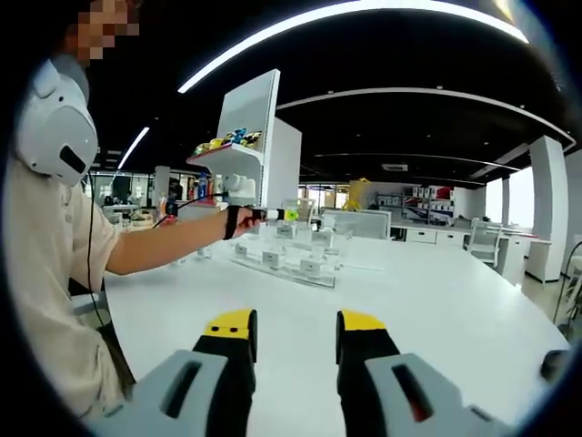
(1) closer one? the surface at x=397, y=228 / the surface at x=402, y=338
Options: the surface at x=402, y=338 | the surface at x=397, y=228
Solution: the surface at x=402, y=338
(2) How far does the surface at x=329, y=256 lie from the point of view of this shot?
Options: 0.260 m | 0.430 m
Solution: 0.430 m
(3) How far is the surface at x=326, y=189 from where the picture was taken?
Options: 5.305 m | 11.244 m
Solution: 5.305 m
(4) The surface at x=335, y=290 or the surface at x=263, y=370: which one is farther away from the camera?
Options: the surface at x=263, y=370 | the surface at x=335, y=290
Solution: the surface at x=335, y=290
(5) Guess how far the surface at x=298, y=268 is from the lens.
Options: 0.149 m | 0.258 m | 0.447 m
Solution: 0.447 m
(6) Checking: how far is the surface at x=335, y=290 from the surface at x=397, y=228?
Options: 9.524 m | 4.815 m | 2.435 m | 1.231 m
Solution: 2.435 m
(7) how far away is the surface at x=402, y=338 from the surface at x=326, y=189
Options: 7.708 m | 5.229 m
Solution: 5.229 m
